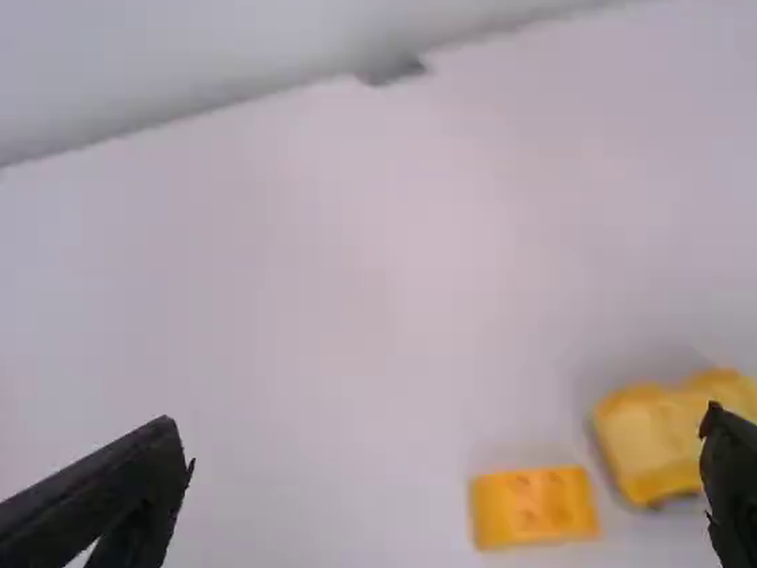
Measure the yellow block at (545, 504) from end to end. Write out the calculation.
Real size ≈ 5.9 cm
Edges: (472, 513), (591, 499)
Size in pixels = sqrt((591 - 472)^2 + (513 - 499)^2) = 120 px
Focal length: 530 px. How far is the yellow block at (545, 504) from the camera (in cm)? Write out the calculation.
Distance = focal length * real size / size in pixels = 530 * 5.9 / 120 = 26.1 cm
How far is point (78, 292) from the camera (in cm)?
34.3
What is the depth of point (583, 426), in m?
0.301
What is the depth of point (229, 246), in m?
0.372
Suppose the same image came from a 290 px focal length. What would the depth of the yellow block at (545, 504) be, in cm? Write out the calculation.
Distance = focal length * real size / size in pixels = 290 * 5.9 / 120 = 14.3 cm
